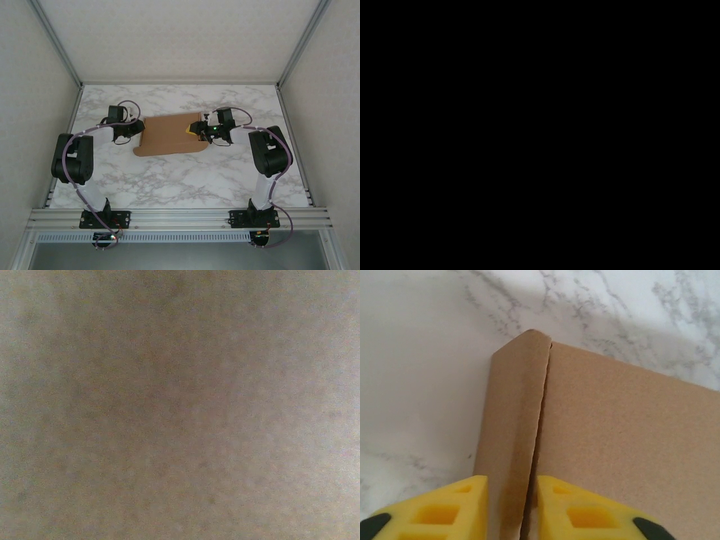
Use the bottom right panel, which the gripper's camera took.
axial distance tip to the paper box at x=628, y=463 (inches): 1.0
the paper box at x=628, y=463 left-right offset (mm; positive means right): +55
